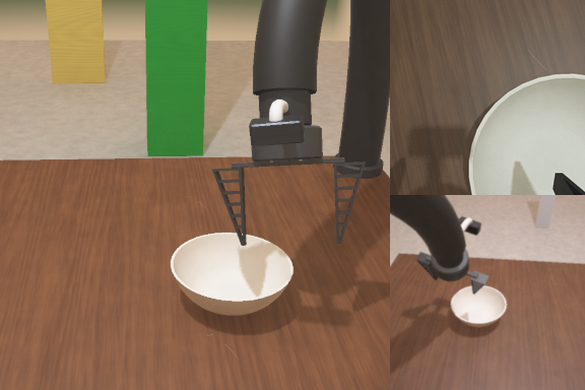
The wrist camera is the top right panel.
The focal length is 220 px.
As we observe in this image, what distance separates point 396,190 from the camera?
0.239m

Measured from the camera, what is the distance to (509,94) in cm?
18.3

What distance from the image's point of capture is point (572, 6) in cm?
23.5

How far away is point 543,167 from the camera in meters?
0.224

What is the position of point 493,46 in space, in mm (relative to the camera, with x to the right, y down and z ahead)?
(6, -54, 239)

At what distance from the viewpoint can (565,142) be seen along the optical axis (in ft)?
0.733

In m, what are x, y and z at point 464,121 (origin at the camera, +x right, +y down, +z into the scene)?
(-0.025, 0.026, 0.237)

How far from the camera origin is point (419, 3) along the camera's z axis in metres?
0.250

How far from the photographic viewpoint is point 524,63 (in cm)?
23.5

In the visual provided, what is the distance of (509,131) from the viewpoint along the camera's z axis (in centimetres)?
21.9

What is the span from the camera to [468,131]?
236mm

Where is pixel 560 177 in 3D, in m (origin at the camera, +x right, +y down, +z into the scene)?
(0.044, 0.048, 0.140)
